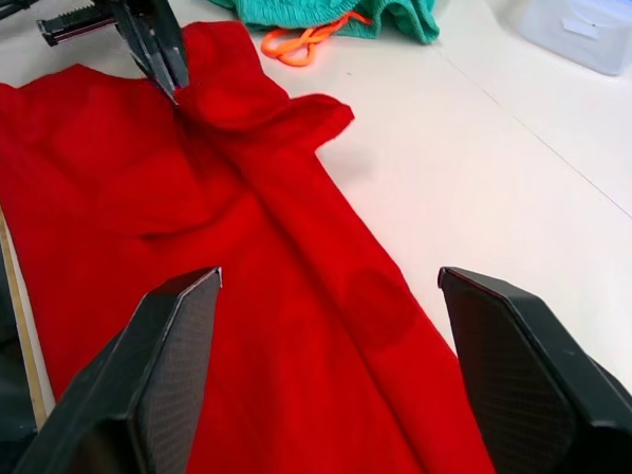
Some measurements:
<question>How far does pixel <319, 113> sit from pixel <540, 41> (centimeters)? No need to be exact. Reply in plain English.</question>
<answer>Pixel <319, 113> lies at a distance from pixel <540, 41> of about 36 cm.</answer>
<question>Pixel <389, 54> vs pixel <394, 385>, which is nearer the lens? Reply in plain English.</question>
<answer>Weighing pixel <389, 54> against pixel <394, 385> for camera distance, the nearer is pixel <394, 385>.</answer>
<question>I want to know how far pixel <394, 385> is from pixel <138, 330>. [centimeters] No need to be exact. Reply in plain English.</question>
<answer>The distance from pixel <394, 385> to pixel <138, 330> is 15 cm.</answer>
